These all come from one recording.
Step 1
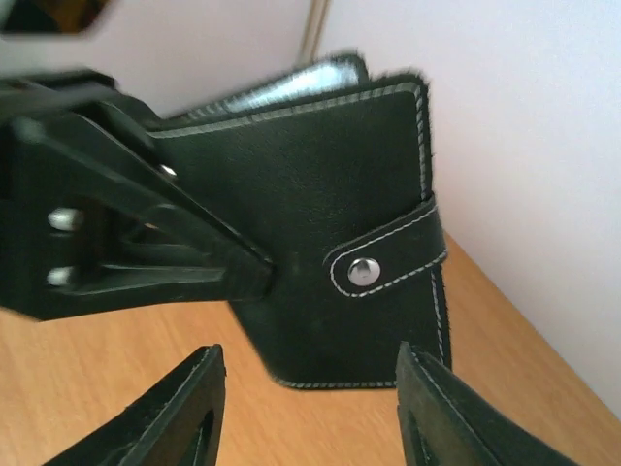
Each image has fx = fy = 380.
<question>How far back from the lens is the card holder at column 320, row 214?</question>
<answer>4.5 inches</answer>
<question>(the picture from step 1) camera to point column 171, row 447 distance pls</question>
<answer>2.4 inches</answer>
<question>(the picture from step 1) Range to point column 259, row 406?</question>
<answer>17.8 inches</answer>
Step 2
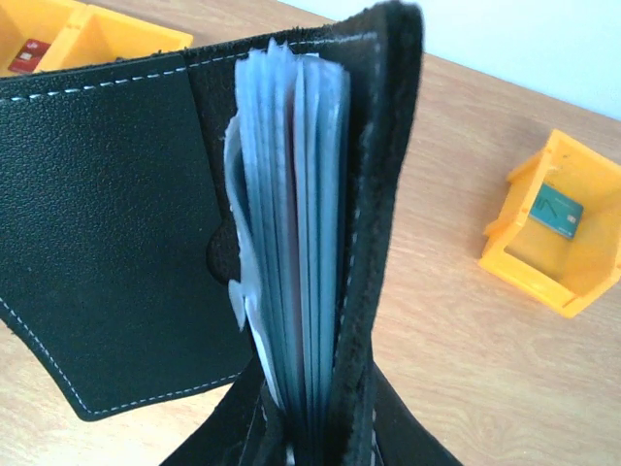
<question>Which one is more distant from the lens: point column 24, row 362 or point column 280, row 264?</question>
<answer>point column 24, row 362</answer>
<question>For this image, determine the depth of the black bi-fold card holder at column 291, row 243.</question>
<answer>2.4 inches</answer>
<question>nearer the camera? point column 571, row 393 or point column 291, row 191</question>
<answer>point column 291, row 191</answer>
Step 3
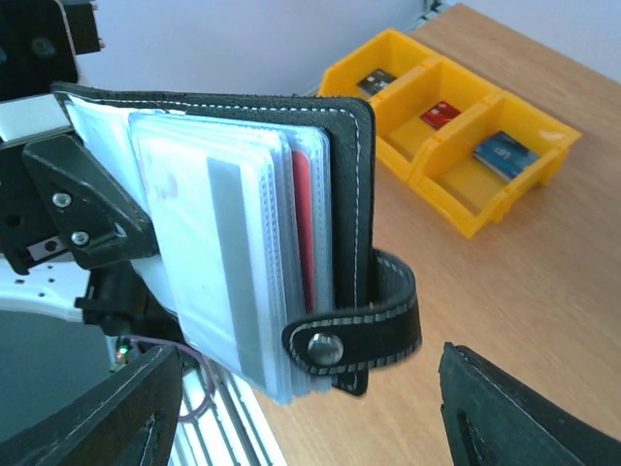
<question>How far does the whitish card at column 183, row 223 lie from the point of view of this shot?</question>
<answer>4.8 inches</answer>
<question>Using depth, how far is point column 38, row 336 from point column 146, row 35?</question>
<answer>20.3 inches</answer>
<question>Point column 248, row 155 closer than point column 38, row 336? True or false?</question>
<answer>true</answer>
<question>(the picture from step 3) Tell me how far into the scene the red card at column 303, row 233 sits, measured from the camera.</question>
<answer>4.2 inches</answer>
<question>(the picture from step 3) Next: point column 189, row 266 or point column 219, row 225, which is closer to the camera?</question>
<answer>point column 219, row 225</answer>
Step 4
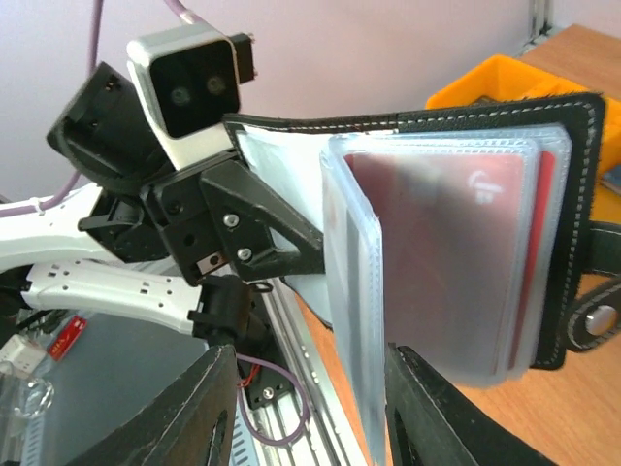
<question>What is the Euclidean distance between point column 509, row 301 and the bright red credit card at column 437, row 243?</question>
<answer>1.2 inches</answer>
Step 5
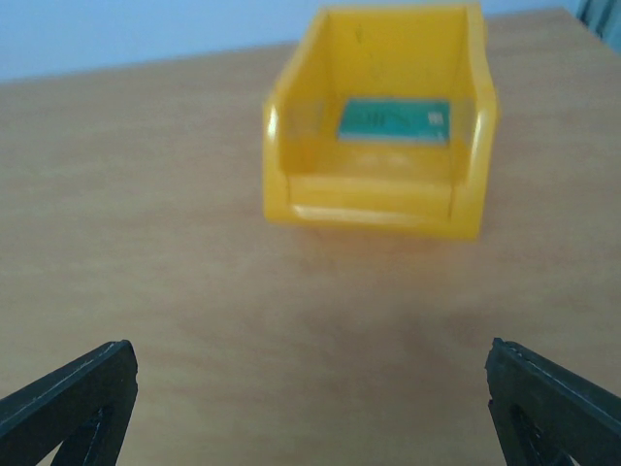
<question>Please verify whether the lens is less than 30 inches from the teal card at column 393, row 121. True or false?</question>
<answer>true</answer>
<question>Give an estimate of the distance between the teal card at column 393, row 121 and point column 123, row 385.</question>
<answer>10.7 inches</answer>
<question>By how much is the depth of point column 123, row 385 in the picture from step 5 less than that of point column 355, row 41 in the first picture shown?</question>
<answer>23.9 inches</answer>
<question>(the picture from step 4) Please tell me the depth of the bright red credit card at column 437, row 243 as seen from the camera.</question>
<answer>4.7 inches</answer>
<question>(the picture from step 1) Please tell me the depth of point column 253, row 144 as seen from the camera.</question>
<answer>4.3 inches</answer>
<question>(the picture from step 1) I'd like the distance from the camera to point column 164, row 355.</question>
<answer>18.0 inches</answer>
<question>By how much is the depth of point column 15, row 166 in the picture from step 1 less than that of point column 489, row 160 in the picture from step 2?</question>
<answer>16.3 inches</answer>
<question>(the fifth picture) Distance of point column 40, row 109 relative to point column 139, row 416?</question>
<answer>14.9 inches</answer>
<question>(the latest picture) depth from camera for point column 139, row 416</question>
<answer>7.1 inches</answer>
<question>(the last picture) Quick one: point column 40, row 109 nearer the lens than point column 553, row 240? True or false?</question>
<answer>false</answer>
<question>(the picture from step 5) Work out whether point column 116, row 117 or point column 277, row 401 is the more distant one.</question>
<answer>point column 116, row 117</answer>
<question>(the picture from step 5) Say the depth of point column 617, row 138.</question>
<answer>10.5 inches</answer>
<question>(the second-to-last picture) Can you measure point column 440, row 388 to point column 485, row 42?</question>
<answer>34.2 inches</answer>
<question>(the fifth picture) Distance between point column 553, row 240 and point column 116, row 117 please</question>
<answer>15.0 inches</answer>
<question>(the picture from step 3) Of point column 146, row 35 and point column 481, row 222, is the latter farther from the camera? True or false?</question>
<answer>false</answer>
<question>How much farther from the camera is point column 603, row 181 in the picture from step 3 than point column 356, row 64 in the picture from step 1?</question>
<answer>15.7 inches</answer>
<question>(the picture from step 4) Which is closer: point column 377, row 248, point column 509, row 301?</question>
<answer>point column 377, row 248</answer>
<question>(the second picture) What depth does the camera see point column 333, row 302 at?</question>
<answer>2.5 inches</answer>
